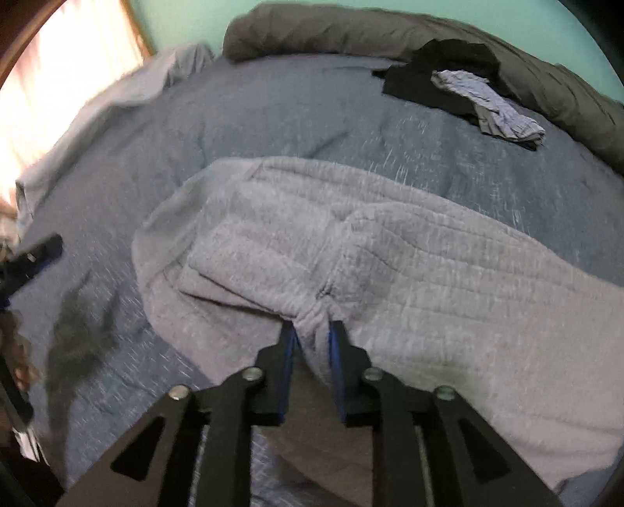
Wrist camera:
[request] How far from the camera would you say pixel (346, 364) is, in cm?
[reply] Close to 8.1 cm.
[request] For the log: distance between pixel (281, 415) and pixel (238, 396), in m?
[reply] My estimate is 0.014 m.
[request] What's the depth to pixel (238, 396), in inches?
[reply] Roughly 2.5 in.
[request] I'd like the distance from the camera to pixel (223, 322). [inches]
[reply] Close to 5.0 in.
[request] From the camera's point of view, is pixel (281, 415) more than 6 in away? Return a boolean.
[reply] false
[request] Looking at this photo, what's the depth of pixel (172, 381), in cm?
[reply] Its depth is about 14.8 cm.
